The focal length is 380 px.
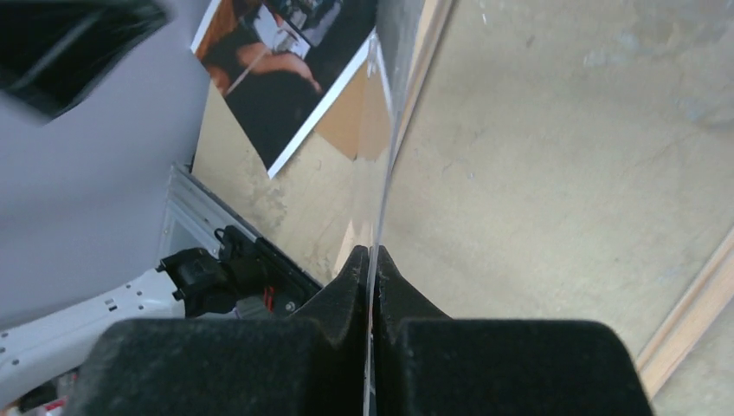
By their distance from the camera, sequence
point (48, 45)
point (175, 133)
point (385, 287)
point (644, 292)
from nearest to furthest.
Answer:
point (385, 287), point (48, 45), point (644, 292), point (175, 133)

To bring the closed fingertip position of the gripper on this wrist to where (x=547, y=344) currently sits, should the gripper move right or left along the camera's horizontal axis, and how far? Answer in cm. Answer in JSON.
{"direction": "right", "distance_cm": 1.7}

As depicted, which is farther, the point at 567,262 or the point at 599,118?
the point at 567,262

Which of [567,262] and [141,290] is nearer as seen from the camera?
[567,262]

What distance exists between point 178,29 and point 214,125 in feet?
0.521

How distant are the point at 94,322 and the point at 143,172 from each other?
361 mm

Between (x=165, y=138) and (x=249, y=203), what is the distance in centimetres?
22.6

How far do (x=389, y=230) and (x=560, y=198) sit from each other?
0.193 metres

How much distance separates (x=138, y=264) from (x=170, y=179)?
7.77 inches

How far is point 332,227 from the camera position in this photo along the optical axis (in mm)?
510

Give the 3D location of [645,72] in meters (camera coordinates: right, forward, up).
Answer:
(0.221, 0.303, 0.116)

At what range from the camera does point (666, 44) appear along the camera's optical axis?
0.963ft

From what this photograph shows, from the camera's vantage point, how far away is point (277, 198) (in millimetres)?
567

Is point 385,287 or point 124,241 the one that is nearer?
point 385,287

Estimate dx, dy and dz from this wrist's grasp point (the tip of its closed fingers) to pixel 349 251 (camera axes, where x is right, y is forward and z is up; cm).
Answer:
(-3.1, 34.7, -3.4)

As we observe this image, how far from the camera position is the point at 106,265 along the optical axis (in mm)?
714

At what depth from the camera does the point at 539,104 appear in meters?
0.350

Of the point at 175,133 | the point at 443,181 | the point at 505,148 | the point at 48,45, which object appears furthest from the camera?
the point at 175,133

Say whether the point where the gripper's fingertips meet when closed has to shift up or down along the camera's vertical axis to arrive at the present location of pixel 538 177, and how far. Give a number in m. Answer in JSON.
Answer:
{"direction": "up", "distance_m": 0.051}

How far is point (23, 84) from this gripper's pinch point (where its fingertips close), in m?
0.187

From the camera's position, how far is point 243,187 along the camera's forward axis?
0.610 meters

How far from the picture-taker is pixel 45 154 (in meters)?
0.550

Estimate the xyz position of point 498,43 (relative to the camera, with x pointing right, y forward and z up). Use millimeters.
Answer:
(121, 365, 167)

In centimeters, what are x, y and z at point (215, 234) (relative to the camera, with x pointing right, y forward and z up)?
(-27.4, 65.0, -3.5)

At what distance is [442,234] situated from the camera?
42.0 cm

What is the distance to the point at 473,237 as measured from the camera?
15.75 inches

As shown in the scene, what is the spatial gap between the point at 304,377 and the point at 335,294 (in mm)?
61
